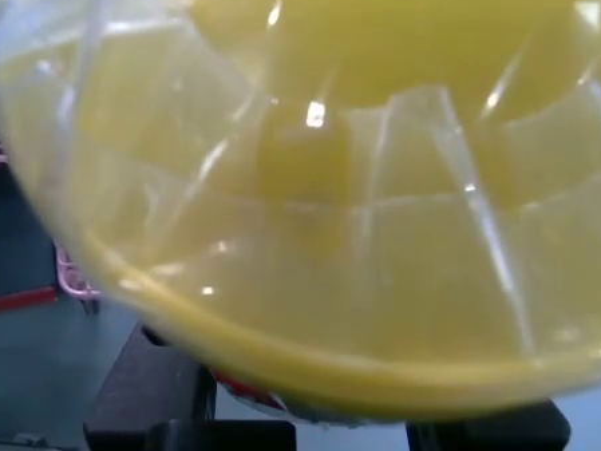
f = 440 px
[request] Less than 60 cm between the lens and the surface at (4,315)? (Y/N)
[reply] N
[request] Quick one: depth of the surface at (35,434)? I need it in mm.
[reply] about 898 mm
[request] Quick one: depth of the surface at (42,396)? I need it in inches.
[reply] about 35.7 in
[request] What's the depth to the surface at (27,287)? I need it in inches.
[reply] about 34.6 in
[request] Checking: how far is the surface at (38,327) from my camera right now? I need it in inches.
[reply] about 37.3 in
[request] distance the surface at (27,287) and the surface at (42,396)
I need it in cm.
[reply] about 24.5 cm
